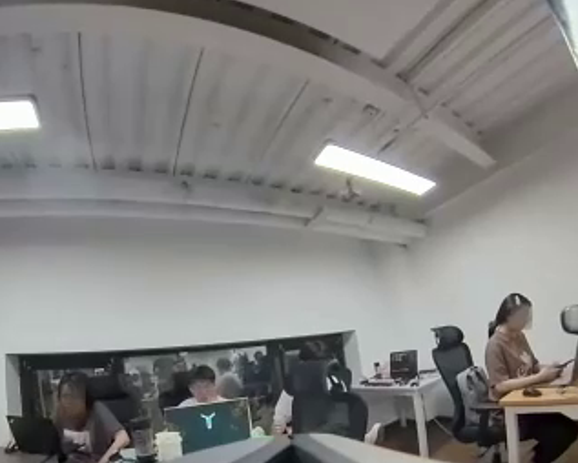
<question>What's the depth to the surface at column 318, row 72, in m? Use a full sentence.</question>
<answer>The estimated depth of the surface at column 318, row 72 from the camera is 1.41m.</answer>
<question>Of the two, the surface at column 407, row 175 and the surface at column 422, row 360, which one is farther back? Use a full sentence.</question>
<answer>Of the surface at column 407, row 175 and the surface at column 422, row 360, the more distant from the viewpoint is the surface at column 422, row 360.</answer>
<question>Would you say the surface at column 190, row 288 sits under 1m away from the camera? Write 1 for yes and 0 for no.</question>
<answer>0</answer>
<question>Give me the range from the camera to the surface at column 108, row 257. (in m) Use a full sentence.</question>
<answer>The picture puts the surface at column 108, row 257 at a depth of 2.03m.</answer>
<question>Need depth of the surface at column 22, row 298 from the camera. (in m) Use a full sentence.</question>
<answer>The distance between the lens and the surface at column 22, row 298 is 1.56m.</answer>
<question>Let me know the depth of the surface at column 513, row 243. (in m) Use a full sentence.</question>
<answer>From the viewpoint of this photo, the surface at column 513, row 243 is 2.20m away.</answer>
